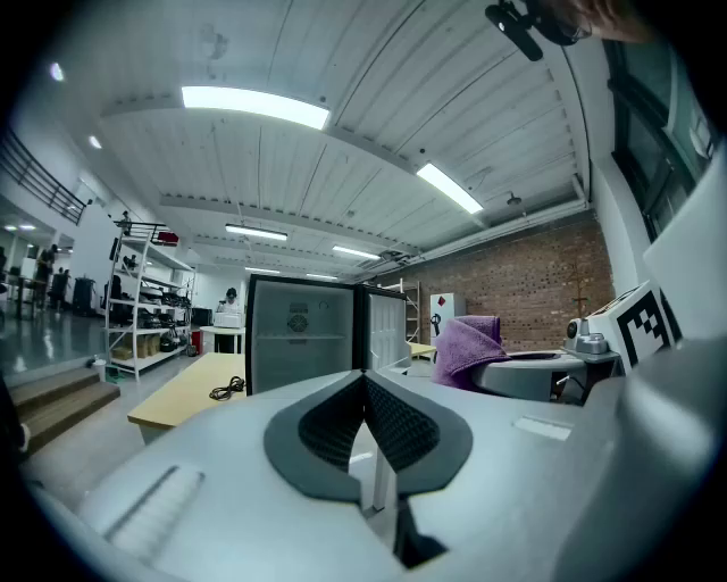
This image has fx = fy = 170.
Prompt: For this image, determine the depth of point (300, 163). A rough figure will do.
Response: 6 ft

Prompt: What's the length of the vector from point (478, 251) to point (453, 151)? A rough figure will do.
Response: 7 ft

Prompt: Is point (478, 251) or is point (418, 284) the farther one from the camera?
Response: point (418, 284)

